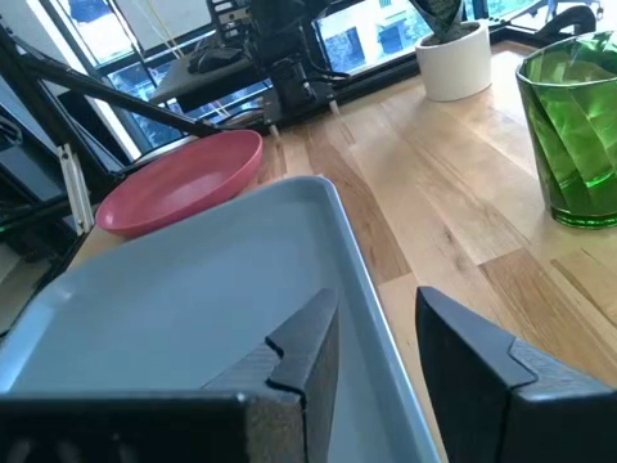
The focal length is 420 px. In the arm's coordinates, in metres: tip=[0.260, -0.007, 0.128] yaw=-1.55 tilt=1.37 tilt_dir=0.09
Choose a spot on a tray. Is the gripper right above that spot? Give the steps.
Tray: pixel (238, 263)
Spot straight below the gripper: below the picture
Error right in the picture ≈ -0.166 m
Error up in the picture ≈ 0.252 m
Picture right, in the arm's axes = (cos(yaw), sin(yaw)) = (cos(-1.55), sin(-1.55)) = (0.021, -1.000)
Picture up, in the arm's axes = (-sin(yaw), cos(yaw)) = (1.000, 0.021)
Move = error right · picture right + error up · picture up = -0.166 · (0.021, -1.000) + 0.252 · (1.000, 0.021) = (0.249, 0.171) m
Goal = tip + move = (0.260, -0.007) + (0.249, 0.171) = (0.509, 0.164) m
Length of the move = √(0.249² + 0.171²) = 0.302 m
Lined up (within 0.02 m)? 0.302 ≥ 0.02, so no
